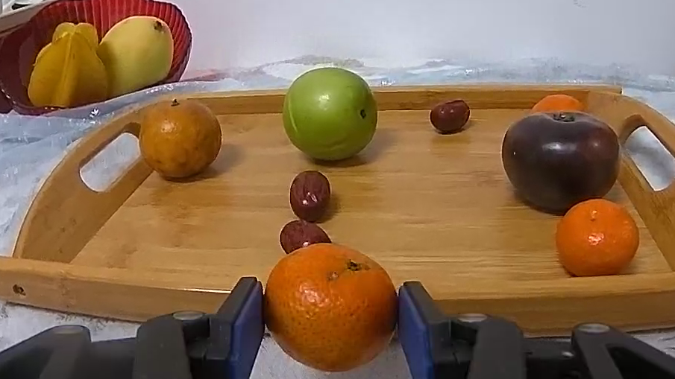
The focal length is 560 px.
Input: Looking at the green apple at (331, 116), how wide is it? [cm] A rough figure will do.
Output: 6
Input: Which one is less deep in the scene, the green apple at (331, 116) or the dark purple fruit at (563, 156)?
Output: dark purple fruit
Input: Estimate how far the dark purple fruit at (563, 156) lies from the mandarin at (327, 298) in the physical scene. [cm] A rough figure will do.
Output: 18
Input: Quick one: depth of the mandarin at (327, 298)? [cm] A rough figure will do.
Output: 13
